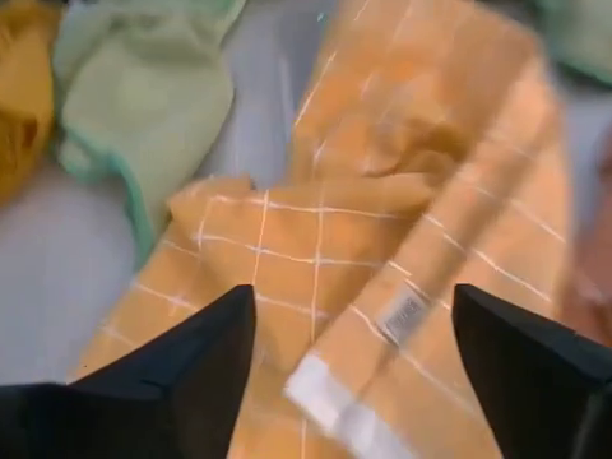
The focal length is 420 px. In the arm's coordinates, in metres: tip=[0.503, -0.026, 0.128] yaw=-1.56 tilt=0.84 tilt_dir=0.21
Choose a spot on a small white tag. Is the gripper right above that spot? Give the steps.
Small white tag: at (406, 313)
Where the gripper would land: (385, 364)
Gap right in the image: about 0.012 m
Gap up in the image: about 0.025 m
Image right, in the arm's axes = (cos(yaw), sin(yaw)) = (cos(-1.56), sin(-1.56)) = (0.011, -1.000)
Image up, in the arm's axes = (-sin(yaw), cos(yaw)) = (1.000, 0.011)
Move = gap right * image right + gap up * image up = 0.012 * (0.011, -1.000) + 0.025 * (1.000, 0.011) = (0.025, -0.012) m
Goal = tip + move = (0.503, -0.026) + (0.025, -0.012) = (0.528, -0.038) m
Distance to move = sqrt(0.025^2 + (-0.012)^2) = 0.028 m
Lined up (within 0.02 m)? 0.028 >= 0.02, so no
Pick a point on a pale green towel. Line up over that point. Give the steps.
Pale green towel: at (145, 93)
Where the gripper would land: (385, 364)
Gap right in the image: about -0.166 m
Gap up in the image: about 0.203 m
Image right, in the arm's axes = (cos(yaw), sin(yaw)) = (cos(-1.56), sin(-1.56)) = (0.011, -1.000)
Image up, in the arm's axes = (-sin(yaw), cos(yaw)) = (1.000, 0.011)
Move = gap right * image right + gap up * image up = -0.166 * (0.011, -1.000) + 0.203 * (1.000, 0.011) = (0.201, 0.168) m
Goal = tip + move = (0.503, -0.026) + (0.201, 0.168) = (0.704, 0.142) m
Distance to move = sqrt(0.201^2 + 0.168^2) = 0.262 m
Already lined up (within 0.02 m)? 0.262 >= 0.02, so no
